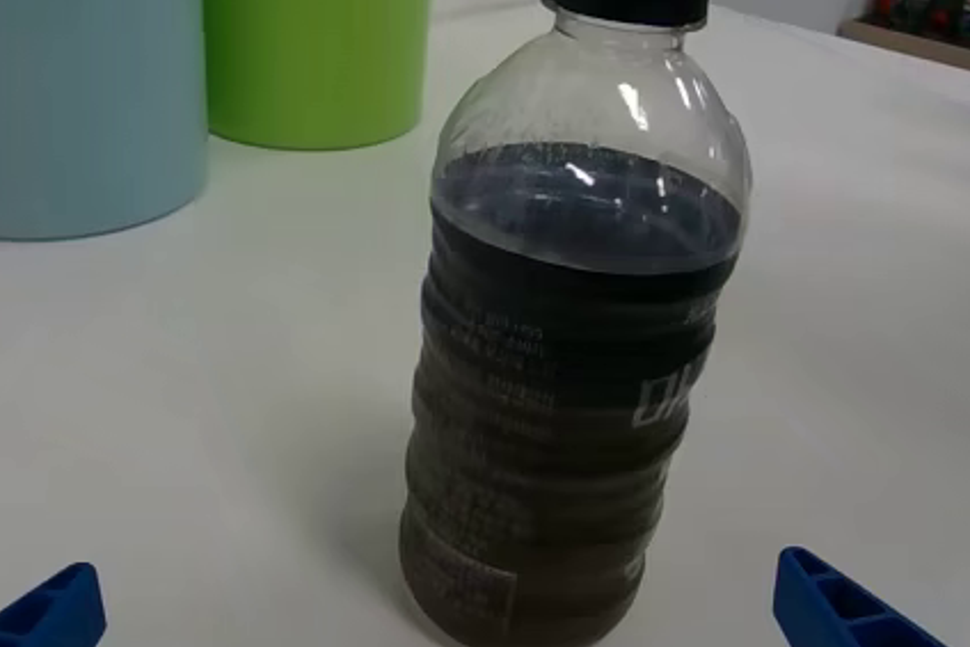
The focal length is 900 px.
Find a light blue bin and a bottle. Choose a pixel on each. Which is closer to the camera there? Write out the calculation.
Light blue bin: pixel (51, 21), depth: about 36.2 cm
Bottle: pixel (586, 225), depth: about 16.9 cm
Compare the depths: 16.9 < 36.2
Closer: bottle
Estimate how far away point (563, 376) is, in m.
0.184
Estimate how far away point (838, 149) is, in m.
0.598
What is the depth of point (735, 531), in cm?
28.2
